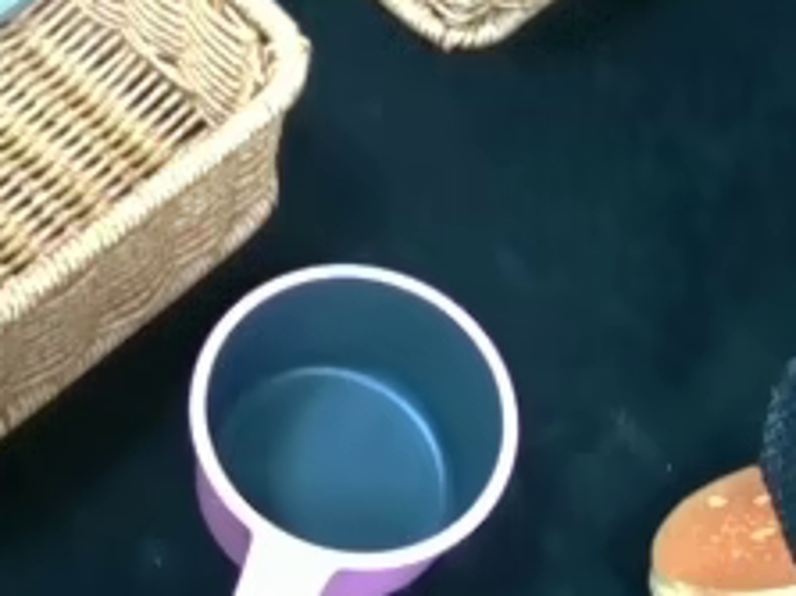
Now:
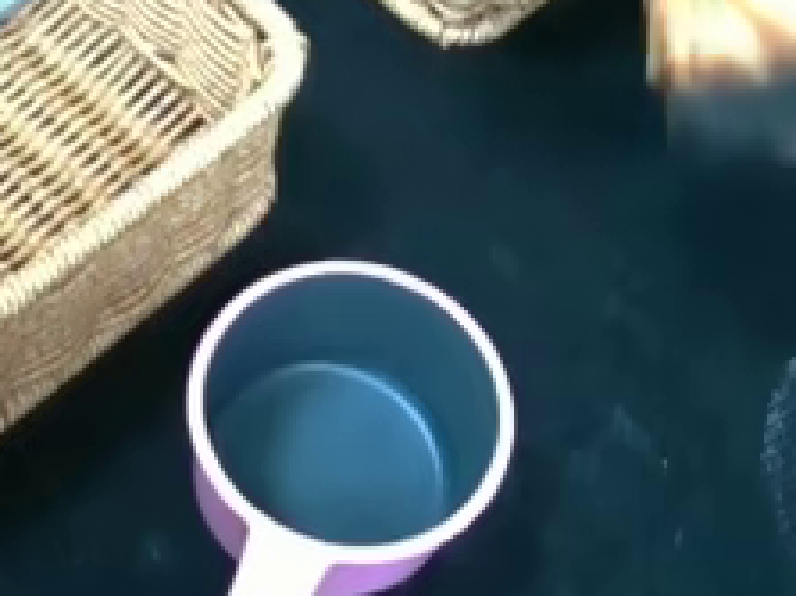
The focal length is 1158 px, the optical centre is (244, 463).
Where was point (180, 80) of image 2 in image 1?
[181, 83]
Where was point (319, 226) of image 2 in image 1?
[323, 230]
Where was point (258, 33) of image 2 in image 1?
[261, 36]
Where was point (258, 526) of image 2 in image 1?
[261, 531]
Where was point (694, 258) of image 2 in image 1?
[697, 262]
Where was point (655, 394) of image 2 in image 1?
[658, 398]
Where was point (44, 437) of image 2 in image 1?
[45, 441]
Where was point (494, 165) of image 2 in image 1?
[497, 168]
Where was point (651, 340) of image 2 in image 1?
[654, 344]
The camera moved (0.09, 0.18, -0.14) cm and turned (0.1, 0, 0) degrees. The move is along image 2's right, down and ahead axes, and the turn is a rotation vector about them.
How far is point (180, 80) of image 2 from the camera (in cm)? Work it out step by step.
In image 1: (181, 83)
Lens distortion: small
Without the rotation = (181, 83) rotated by (-0.1, 0, 0) degrees = (181, 85)
Shift in y = 85 − 80 = 5 px, too small to triangulate
Depth by eye ≈ 38.3 cm
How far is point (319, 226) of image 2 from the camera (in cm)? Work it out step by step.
In image 1: (323, 230)
Lens distortion: small
Without the rotation = (323, 230) rotated by (-0.1, 0, 0) degrees = (323, 232)
Shift in y = 232 − 226 = 6 px, too small to triangulate
Depth by eye ≈ 38.2 cm
